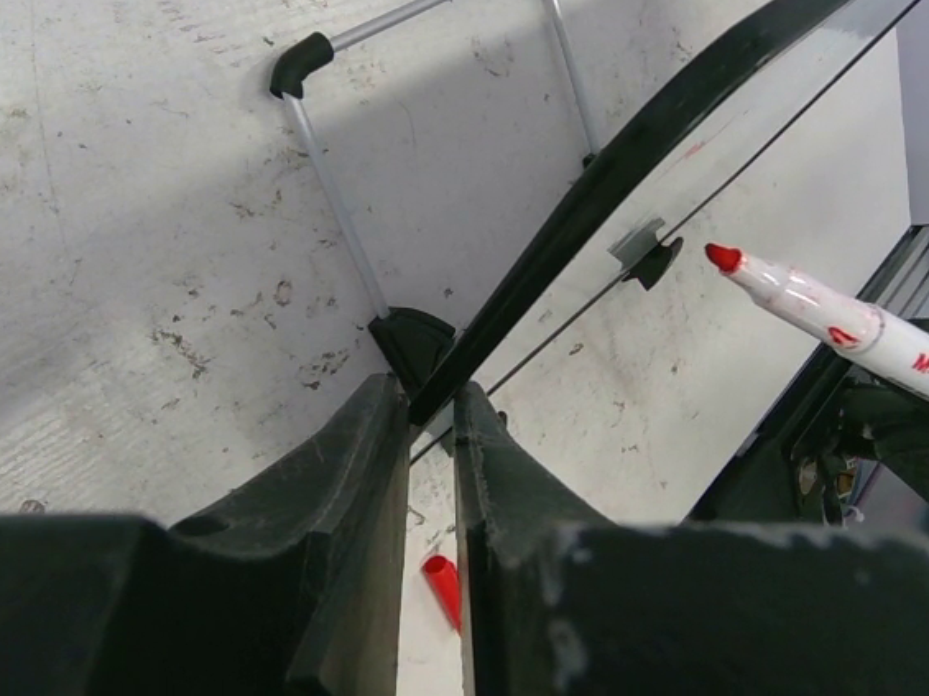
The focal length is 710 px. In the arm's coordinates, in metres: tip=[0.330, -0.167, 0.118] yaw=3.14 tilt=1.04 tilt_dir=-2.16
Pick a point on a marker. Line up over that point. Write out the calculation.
Marker: at (859, 328)
Going straight down, the gripper lands at: (208, 342)
Gap right in the picture ≈ 0.026 m
Gap up in the picture ≈ 0.017 m
Picture right, in the arm's axes = (cos(yaw), sin(yaw)) = (cos(3.14), sin(3.14)) = (-1.000, 0.002)
Picture up, in the arm's axes = (-sin(yaw), cos(yaw)) = (-0.002, -1.000)
Move = gap right * picture right + gap up * picture up = 0.026 * (-1.000, 0.002) + 0.017 * (-0.002, -1.000) = (-0.026, -0.017) m
Goal = tip + move = (0.330, -0.167) + (-0.026, -0.017) = (0.304, -0.184) m
Length of the move = sqrt((-0.026)^2 + (-0.017)^2) = 0.031 m
Lined up to begin with (within 0.02 m)? 0.031 >= 0.02, so no
